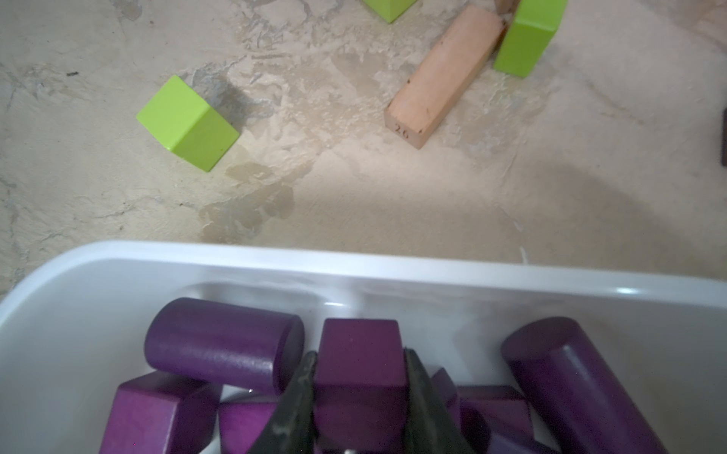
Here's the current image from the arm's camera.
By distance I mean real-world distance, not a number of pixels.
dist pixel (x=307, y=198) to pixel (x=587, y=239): 14.4 centimetres
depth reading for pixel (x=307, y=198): 14.7 centimetres
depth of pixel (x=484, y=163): 13.8 centimetres
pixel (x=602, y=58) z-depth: 14.1 centimetres
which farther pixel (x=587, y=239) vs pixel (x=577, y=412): Pixel (x=587, y=239)
